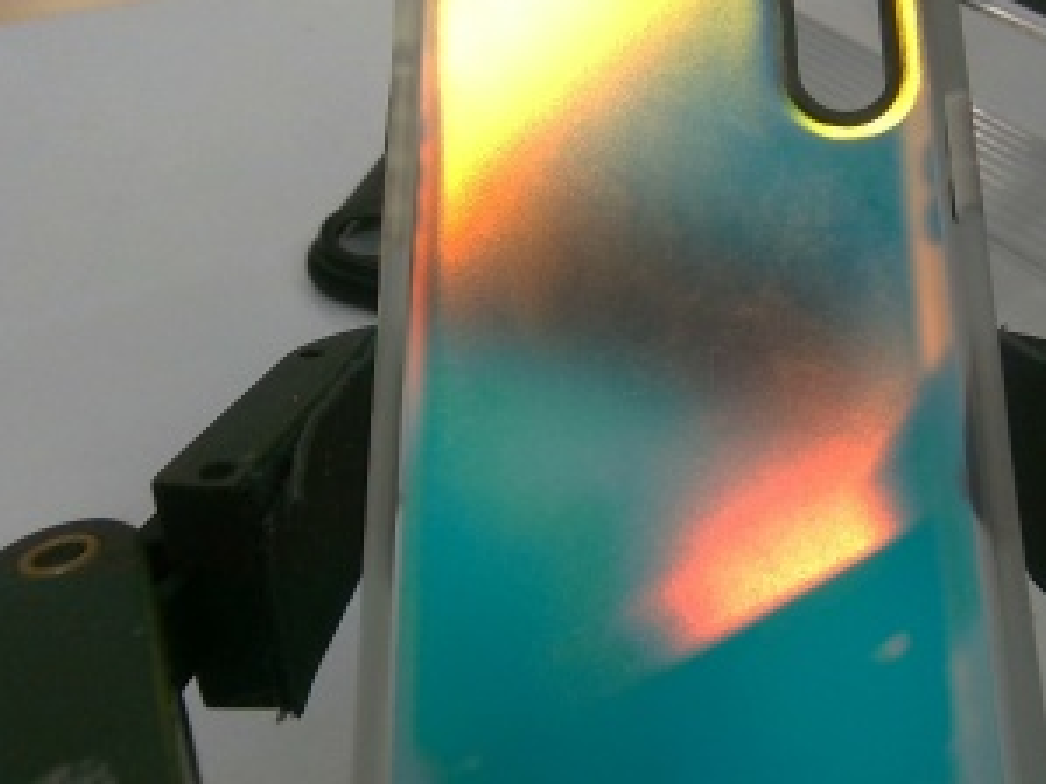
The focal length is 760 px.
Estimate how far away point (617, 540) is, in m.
0.078
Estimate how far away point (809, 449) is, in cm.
8.1
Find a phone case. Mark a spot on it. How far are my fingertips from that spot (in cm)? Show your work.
Where the fingertips would meet: pixel (669, 377), depth ≈ 11.2 cm
Phone case: pixel (697, 565), depth ≈ 7.8 cm
Ahead = object depth - fingertip depth = 7.8 - 11.2 = -3.4 cm
Right of the fingertips ≈ 0.0 cm
Down from the fingertips ≈ 1.9 cm
Straight-line distance = √(ahead² + right² + down²) = √((-3.4)² + 0.0² + 1.9²) = 3.9 cm
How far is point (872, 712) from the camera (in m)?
0.076
